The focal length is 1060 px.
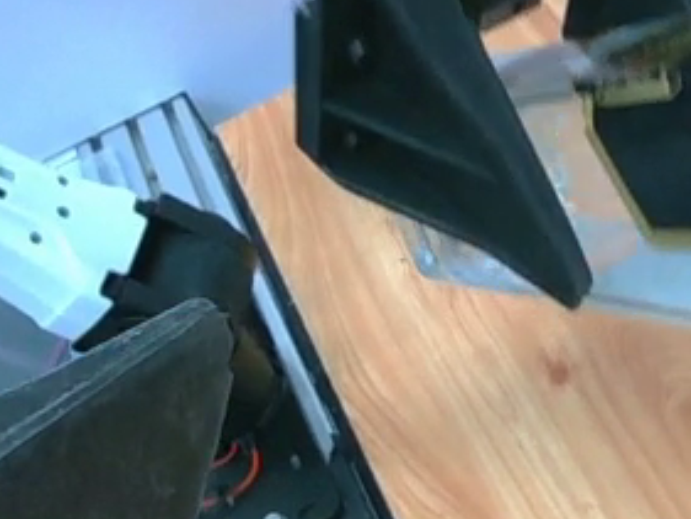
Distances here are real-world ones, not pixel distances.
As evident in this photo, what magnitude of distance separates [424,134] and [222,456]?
39.3 cm

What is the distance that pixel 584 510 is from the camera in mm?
535

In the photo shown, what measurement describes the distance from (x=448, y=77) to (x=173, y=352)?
121mm

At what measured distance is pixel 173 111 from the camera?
0.857 m

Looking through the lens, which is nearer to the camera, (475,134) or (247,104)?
(475,134)

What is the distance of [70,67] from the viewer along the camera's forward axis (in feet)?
2.735

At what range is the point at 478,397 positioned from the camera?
0.600 meters

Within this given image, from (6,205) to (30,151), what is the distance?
1.228 ft

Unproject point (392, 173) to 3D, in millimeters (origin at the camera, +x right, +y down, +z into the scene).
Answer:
(13, -22, 277)

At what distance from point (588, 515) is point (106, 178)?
461mm

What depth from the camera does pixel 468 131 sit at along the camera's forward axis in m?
0.247

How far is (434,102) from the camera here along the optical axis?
9.91 inches

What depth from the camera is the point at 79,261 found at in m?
0.517

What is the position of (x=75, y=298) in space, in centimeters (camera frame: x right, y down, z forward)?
(-11.8, 1.7, 51.7)

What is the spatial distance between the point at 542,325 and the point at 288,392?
152 millimetres

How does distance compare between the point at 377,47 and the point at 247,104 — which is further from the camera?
the point at 247,104

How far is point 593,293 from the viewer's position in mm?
253

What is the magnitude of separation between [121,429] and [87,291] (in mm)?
402

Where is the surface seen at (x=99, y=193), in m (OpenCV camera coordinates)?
(-0.113, -0.033, 0.537)

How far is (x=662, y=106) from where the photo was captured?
203 millimetres
